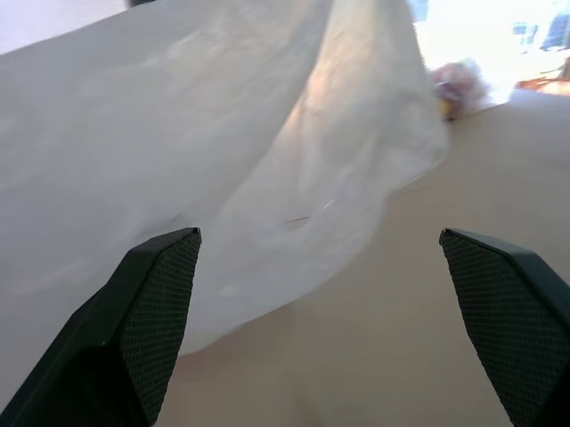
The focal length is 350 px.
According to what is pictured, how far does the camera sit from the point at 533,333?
0.065 m

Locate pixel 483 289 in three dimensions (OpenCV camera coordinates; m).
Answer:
(0.047, 0.017, 0.083)

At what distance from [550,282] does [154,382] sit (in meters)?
0.080

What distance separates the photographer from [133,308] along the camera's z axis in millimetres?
62

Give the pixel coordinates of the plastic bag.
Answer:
(223, 134)

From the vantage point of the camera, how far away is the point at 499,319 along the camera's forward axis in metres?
0.075

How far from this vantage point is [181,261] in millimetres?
88

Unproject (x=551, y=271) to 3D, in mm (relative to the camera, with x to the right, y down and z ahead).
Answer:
(54, 11, 70)

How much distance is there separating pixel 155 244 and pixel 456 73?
25.06 inches

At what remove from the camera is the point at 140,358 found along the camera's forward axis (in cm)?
6.4

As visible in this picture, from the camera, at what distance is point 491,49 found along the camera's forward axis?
2.049 feet

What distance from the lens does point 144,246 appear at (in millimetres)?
83

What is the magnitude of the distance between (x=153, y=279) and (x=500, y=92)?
0.735 meters

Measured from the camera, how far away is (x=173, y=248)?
0.082m
